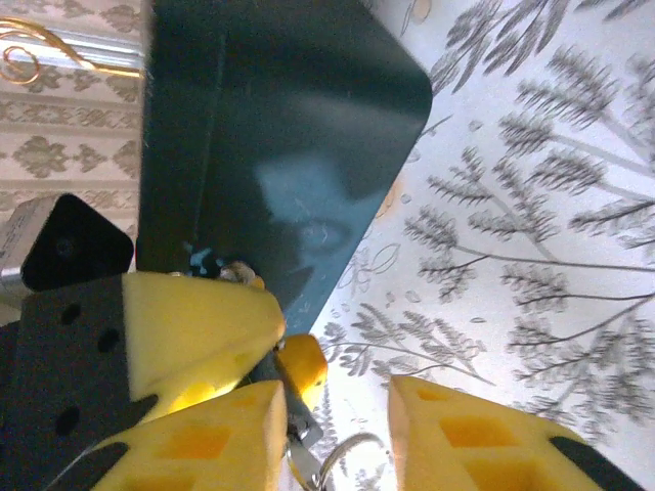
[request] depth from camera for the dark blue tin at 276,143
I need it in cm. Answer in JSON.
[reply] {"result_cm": 10.0}
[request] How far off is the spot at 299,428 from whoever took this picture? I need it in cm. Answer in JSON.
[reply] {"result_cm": 10.6}
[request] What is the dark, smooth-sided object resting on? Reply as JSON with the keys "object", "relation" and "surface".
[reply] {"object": "dark smooth-sided object", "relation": "on", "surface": "white surface with a leafy plant print"}
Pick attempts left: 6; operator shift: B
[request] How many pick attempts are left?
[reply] There are 6 pick attempts left.
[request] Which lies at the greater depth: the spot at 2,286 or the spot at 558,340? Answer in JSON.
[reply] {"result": "spot at 2,286"}
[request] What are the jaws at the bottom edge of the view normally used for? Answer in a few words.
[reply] Gripping and holding objects
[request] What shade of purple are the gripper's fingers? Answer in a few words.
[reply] They're yellow, not purple.
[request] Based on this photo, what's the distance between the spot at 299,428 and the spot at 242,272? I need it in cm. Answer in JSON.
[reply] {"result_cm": 4.8}
